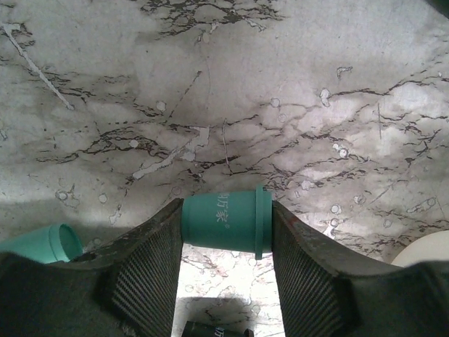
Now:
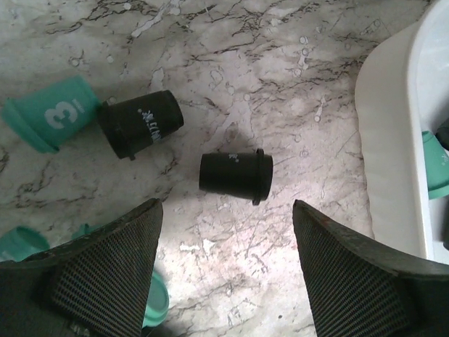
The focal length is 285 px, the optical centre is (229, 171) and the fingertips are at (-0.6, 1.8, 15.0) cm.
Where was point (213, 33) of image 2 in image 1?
[229, 187]
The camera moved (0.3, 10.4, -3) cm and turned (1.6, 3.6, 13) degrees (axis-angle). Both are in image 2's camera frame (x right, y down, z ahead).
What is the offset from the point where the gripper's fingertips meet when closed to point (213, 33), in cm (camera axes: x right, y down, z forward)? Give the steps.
Same point in image 1: (229, 187)
Lens distortion: small
Corrected for the turn = (229, 187) rotated by (-1.6, -3.6, -13) degrees = (216, 197)
Parallax in y = 197 - 33 = 164 px
Pixels from centre = 197 - 171 = 26 px
Depth = (focal length · move down - pixels from centre · move ahead) / parallax = (285 · 10.4 - 26 · (-3)) / 164 = (2964 - (-78)) / 164 = 3042 / 164 = 18.5 cm
Right of the camera = (x - centre x) · depth / focal length = (213 - 229) · 18.5 / 285 = -1.0 cm
Down from the camera = (y - centre y) · depth / focal length = (33 - 171) · 18.5 / 285 = -9.0 cm
Offset = (right, down, depth) - fingertips = (-1.0, -9.0, 18.5) - (-0.6, 1.8, 15.0) = (-0.4, -10.8, 3.5) cm
Would closing now pinch that exact spot? no
